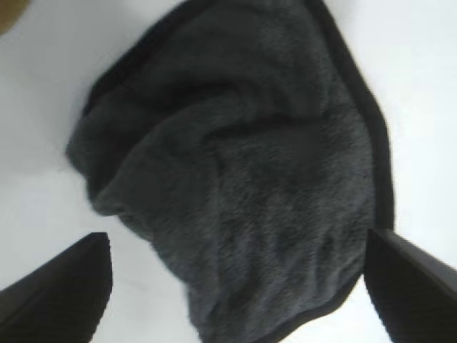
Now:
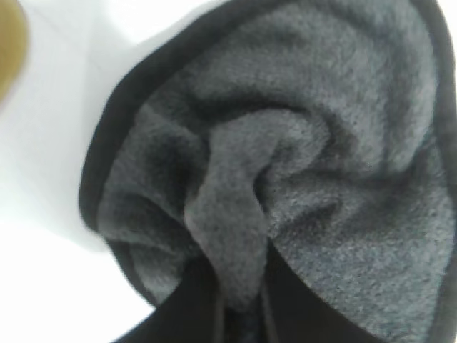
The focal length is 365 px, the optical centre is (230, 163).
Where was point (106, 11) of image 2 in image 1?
out of view
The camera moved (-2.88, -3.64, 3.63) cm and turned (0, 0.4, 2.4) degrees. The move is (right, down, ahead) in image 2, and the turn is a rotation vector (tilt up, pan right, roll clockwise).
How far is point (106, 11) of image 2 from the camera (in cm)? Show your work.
In image 1: out of view, so can't triangulate
Estimated depth ≈ 12.8 cm
